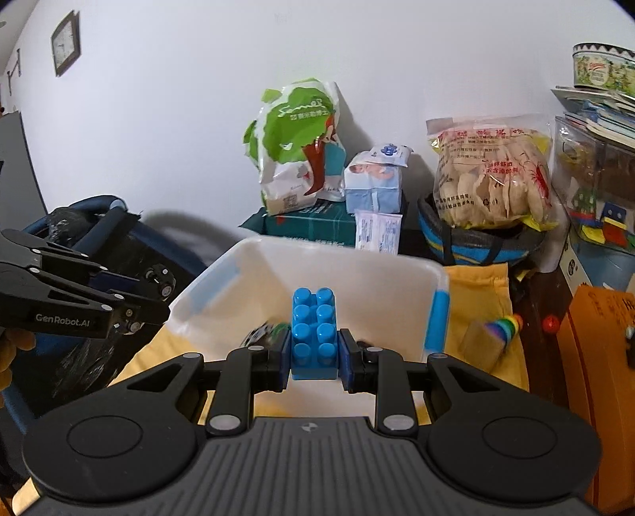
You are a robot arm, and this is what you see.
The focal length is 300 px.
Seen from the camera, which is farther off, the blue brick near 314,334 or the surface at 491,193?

The surface at 491,193

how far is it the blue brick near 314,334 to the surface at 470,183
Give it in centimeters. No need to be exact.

44 cm

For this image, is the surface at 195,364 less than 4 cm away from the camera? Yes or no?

No

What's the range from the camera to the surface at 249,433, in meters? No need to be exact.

0.05 m

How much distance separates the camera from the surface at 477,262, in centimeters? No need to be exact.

44 cm

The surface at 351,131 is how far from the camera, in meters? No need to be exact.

0.64 m

